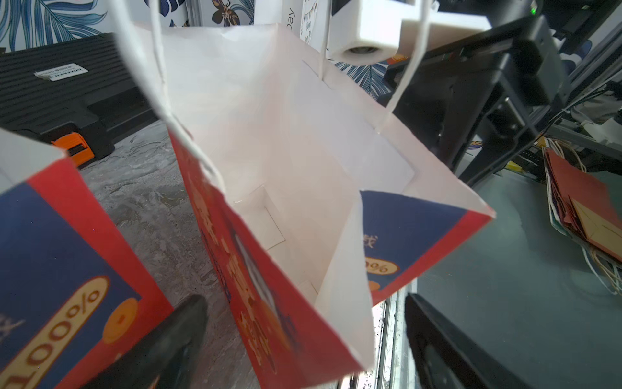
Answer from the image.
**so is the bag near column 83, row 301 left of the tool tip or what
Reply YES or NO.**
YES

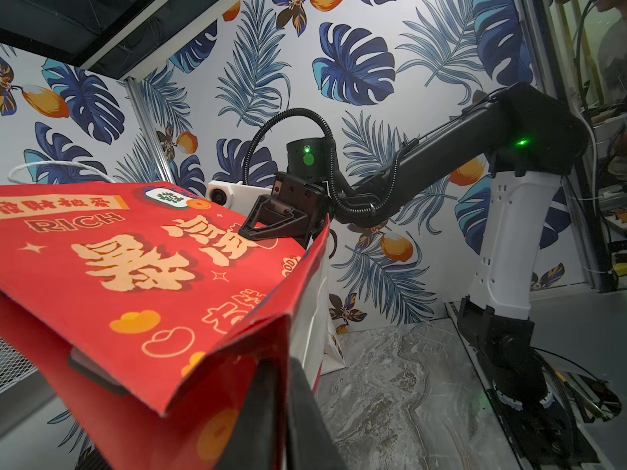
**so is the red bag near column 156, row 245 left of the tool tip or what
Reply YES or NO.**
YES

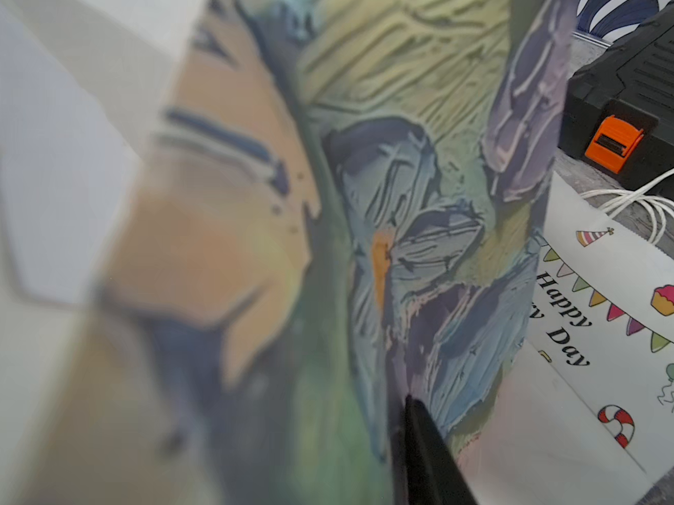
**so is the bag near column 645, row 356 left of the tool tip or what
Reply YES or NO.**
NO

